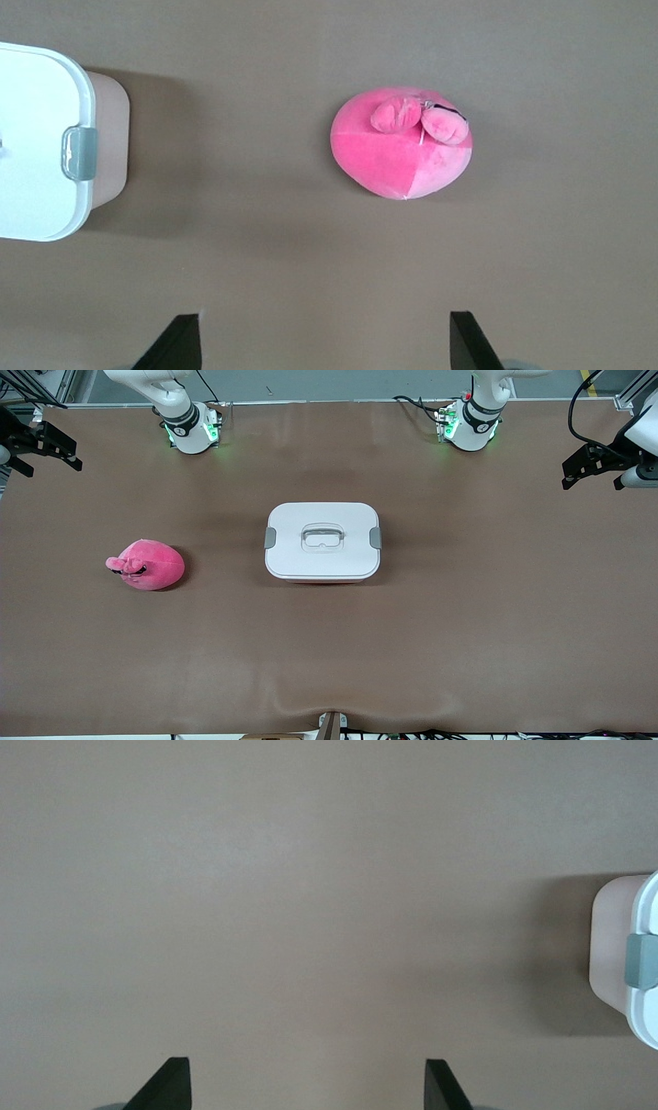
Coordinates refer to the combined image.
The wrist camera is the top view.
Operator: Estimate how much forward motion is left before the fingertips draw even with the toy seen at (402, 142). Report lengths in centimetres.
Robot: 33.7 centimetres.
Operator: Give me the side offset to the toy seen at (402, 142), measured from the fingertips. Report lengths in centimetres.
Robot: Right by 7.0 centimetres.
